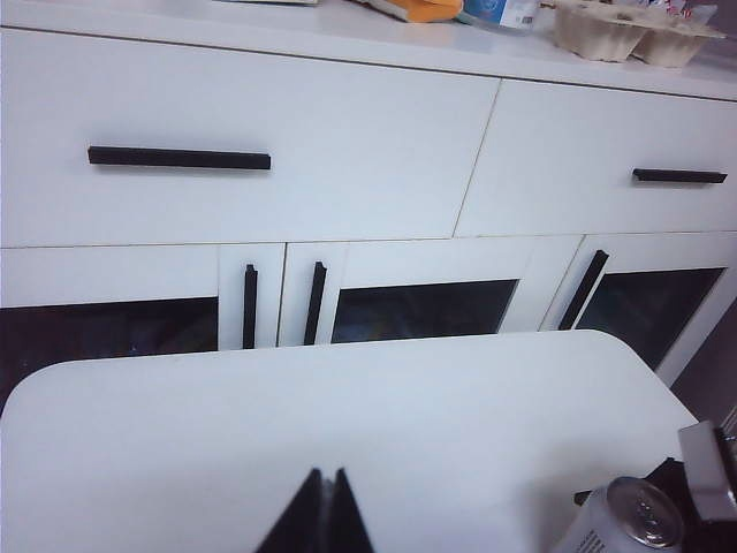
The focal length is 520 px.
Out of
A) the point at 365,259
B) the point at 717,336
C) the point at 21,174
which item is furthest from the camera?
the point at 717,336

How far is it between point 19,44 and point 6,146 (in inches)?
3.37

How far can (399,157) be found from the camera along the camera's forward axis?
54.5cm

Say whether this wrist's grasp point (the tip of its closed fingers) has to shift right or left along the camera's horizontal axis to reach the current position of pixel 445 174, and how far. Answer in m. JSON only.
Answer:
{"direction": "right", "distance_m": 0.083}

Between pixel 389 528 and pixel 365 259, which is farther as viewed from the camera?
pixel 365 259

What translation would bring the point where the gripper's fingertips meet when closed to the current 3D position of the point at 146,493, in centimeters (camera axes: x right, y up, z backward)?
(-18.1, -14.0, -33.8)

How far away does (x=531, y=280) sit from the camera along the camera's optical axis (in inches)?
28.79

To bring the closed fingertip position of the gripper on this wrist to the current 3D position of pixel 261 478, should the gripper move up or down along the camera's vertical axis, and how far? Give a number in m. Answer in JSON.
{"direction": "down", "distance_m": 0.139}

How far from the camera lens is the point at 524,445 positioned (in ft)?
1.79

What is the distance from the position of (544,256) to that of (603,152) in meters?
0.15

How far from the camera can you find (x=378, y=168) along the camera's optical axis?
54.5cm

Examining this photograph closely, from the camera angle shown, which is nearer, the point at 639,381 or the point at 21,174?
the point at 21,174

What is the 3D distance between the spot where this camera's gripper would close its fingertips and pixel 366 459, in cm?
42.5

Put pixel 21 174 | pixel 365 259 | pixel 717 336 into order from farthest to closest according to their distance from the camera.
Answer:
pixel 717 336
pixel 365 259
pixel 21 174

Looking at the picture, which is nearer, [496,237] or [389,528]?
[389,528]

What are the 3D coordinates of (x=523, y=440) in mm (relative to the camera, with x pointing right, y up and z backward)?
(152, -171, -551)

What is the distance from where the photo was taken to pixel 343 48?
1.514ft

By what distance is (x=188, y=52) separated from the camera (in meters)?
0.43

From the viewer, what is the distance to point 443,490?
485 mm

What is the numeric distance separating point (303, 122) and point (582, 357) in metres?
0.46

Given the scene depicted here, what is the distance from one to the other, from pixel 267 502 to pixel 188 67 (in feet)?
1.21

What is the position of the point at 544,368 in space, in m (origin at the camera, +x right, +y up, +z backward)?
(0.206, -0.112, -0.650)

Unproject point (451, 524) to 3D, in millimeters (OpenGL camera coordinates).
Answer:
(64, -216, -459)

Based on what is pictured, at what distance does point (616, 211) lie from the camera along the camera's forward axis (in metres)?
0.70

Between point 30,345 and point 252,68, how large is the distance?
1.216 ft

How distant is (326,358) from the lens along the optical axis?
23.45 inches

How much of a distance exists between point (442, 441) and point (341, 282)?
0.22 m
